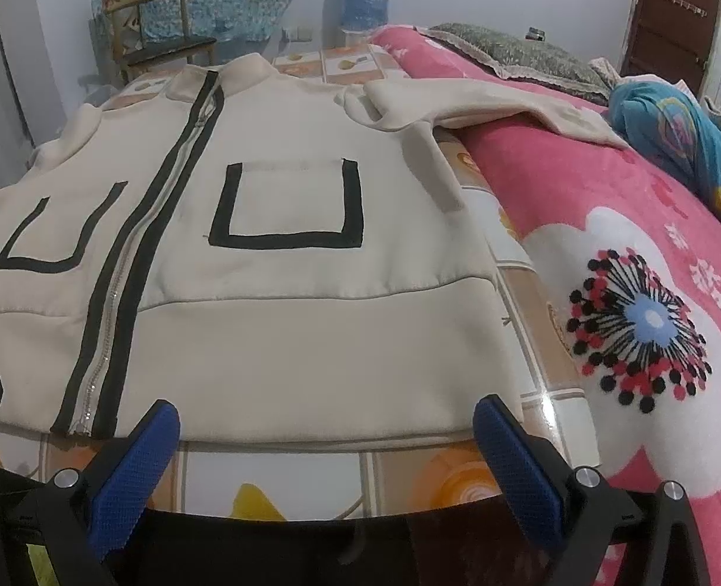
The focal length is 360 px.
* **viewer distance to point x=338, y=545 (mm):** 138
* **point x=264, y=110 observed depth (mm):** 410
* **extra depth of point x=73, y=129 over point x=227, y=201 (mm):** 77
* **distance camera to point x=517, y=385 (mm):** 165
* **camera range to point x=251, y=446 (mm):** 165
* **point x=84, y=95 distance to camera (mm):** 1321
